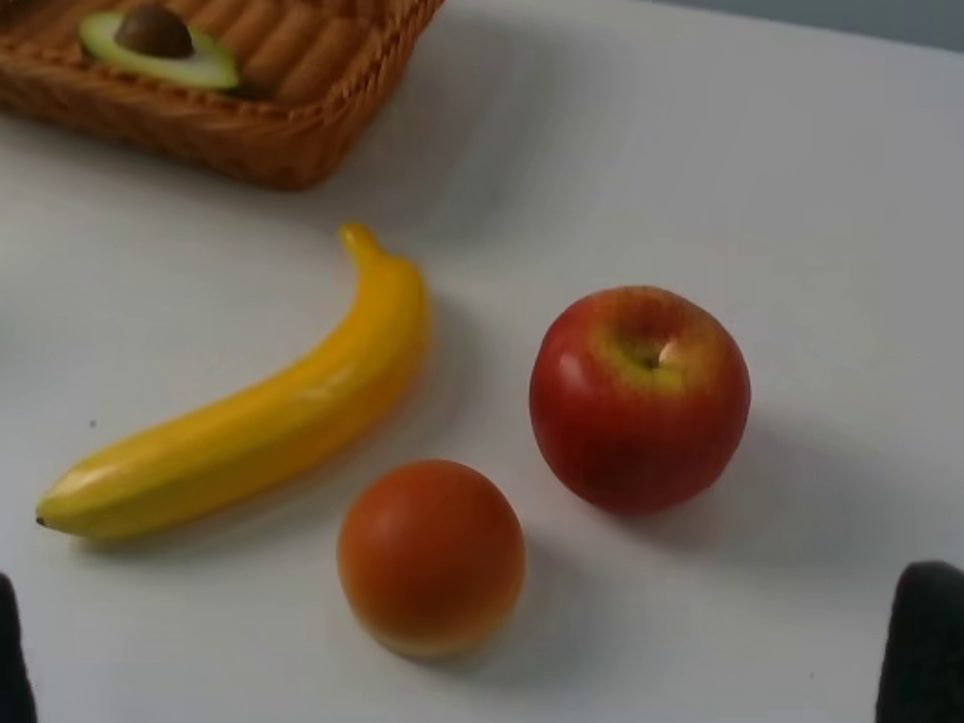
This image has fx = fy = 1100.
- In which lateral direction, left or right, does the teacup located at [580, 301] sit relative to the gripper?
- I'd need a view that shows the teacup, and this one doesn't.
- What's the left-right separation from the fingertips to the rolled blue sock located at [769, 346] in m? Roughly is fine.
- I can't spot any rolled blue sock.
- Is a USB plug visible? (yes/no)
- No
